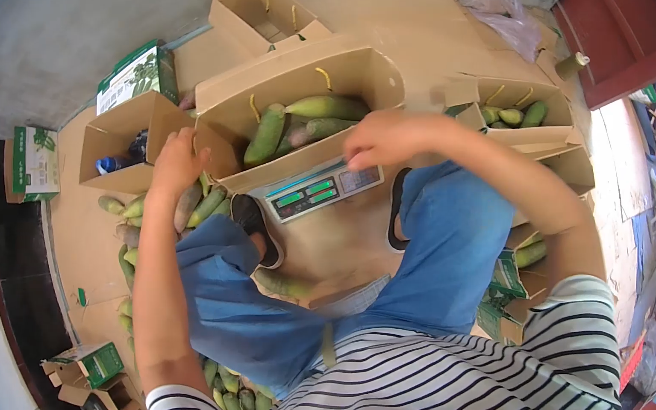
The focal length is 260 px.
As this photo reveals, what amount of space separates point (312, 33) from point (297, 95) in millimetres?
202

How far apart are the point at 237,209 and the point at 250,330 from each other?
45.5 centimetres

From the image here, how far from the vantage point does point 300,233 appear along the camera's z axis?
0.76 m

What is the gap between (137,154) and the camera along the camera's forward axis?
76.0 cm

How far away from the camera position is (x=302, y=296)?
2.445 feet

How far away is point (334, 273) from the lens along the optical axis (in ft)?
2.48

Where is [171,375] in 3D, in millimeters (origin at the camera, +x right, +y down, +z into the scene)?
(-172, 182, 202)

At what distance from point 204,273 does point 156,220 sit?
11.6cm

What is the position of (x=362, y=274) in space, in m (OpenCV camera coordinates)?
(0.103, 0.205, 0.762)

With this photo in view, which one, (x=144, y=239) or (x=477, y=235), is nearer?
(x=144, y=239)

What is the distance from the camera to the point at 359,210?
0.76 meters

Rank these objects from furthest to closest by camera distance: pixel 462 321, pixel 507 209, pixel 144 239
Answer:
pixel 462 321, pixel 507 209, pixel 144 239

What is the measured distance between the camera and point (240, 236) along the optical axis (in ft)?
1.91

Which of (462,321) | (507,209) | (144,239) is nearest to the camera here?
(144,239)

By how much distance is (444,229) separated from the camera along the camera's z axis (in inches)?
13.68

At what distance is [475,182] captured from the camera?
0.990 feet

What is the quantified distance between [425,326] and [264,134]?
0.49m

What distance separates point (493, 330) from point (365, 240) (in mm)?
481

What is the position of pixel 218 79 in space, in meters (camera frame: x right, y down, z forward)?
(-0.218, -0.252, 0.451)

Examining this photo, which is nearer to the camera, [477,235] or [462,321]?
[477,235]

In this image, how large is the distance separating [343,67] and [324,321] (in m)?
0.50

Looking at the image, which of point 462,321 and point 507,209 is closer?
point 507,209

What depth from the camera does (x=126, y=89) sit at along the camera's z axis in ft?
2.29
